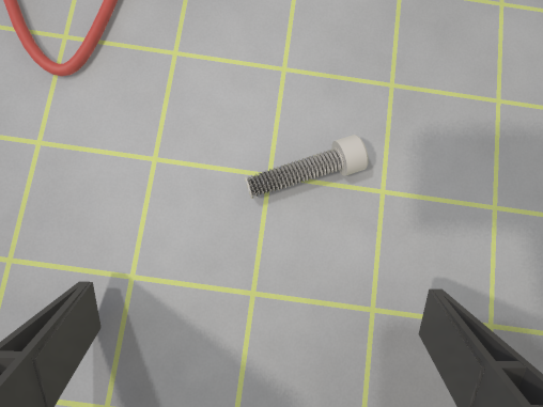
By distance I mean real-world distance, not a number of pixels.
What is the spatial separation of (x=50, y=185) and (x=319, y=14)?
11.5cm

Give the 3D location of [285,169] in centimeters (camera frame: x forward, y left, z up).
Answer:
(11.7, -0.5, 1.1)

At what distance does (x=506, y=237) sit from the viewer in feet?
0.416

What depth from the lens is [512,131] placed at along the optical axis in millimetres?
132

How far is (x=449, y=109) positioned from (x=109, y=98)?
4.87 inches

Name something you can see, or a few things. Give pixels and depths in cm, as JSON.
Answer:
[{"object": "bolt", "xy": [338, 158], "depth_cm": 11.7}]

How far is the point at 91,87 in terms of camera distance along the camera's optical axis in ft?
0.410

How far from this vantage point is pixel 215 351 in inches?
4.61

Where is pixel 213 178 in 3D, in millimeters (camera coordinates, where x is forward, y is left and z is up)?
(123, 20, 9)

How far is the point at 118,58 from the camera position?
127mm

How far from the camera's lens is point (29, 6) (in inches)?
5.00

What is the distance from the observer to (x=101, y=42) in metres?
0.127

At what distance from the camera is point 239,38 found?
5.12 inches

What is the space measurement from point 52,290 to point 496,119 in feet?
0.546

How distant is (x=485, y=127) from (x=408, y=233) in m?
0.050
